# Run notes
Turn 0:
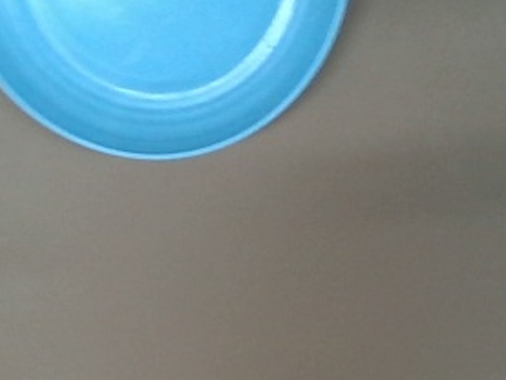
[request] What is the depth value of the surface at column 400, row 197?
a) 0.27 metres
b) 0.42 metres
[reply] b
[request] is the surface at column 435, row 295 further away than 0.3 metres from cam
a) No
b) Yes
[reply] b
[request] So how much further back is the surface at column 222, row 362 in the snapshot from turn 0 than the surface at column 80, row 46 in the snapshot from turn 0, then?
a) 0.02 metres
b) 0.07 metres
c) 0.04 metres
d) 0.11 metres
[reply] b
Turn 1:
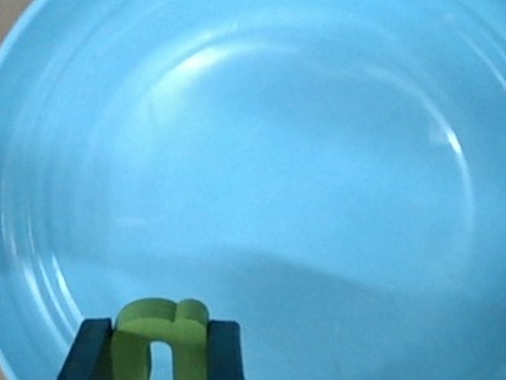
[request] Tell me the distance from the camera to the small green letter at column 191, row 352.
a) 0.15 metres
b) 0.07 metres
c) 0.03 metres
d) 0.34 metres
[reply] a
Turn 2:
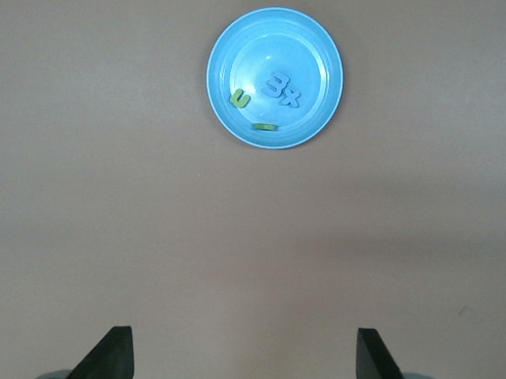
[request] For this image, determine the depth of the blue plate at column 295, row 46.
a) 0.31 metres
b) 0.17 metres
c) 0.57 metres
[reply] c
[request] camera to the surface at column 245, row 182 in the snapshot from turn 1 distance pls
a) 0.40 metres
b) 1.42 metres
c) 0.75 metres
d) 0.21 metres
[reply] d
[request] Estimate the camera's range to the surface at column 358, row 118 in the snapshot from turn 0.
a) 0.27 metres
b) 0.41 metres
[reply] b
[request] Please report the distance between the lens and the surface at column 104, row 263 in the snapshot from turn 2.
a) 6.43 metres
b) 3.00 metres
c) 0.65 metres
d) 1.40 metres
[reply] c
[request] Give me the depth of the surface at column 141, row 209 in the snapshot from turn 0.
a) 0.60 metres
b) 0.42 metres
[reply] b
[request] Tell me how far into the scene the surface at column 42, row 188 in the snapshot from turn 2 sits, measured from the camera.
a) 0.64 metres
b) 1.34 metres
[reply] a
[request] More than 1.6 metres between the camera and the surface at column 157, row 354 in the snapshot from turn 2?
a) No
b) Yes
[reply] a
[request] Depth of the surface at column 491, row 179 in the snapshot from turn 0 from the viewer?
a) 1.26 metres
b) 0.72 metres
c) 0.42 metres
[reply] c
